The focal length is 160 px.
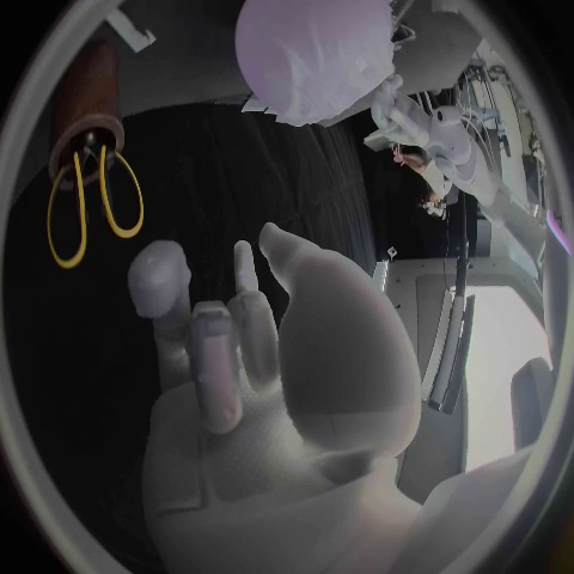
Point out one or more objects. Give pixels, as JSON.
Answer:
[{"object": "scissors", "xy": [105, 190]}, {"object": "brown cup", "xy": [85, 101]}]

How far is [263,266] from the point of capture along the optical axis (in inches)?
29.37
